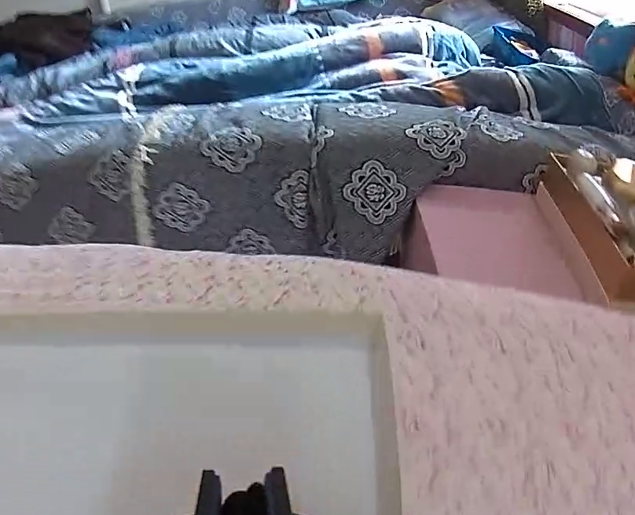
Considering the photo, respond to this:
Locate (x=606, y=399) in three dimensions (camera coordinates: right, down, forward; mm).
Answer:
(204, 84, 282)

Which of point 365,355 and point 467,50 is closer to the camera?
point 365,355

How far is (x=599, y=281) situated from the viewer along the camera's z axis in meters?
0.465

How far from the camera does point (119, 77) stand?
4.254 feet

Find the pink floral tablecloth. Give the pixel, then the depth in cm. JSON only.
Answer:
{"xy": [592, 469], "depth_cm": 24.2}

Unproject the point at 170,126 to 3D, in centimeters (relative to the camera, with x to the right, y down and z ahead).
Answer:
(-21.1, -20.5, 68.9)

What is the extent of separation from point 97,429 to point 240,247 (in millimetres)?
491

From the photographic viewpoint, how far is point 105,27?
77.67 inches

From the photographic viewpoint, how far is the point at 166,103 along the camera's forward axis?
3.948ft

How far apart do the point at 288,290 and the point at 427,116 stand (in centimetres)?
44.6

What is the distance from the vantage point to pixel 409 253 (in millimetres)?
634

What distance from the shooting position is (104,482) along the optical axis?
22.9 centimetres

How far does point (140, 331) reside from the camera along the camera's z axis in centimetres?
29.9

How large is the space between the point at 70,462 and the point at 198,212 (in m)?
0.491

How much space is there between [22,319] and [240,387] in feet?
0.539

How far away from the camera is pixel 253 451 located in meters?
0.250

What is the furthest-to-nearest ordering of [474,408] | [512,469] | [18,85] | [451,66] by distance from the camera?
[18,85], [451,66], [474,408], [512,469]

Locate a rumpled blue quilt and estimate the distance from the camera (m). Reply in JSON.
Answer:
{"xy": [278, 53], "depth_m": 1.186}

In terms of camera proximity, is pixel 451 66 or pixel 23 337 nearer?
pixel 23 337
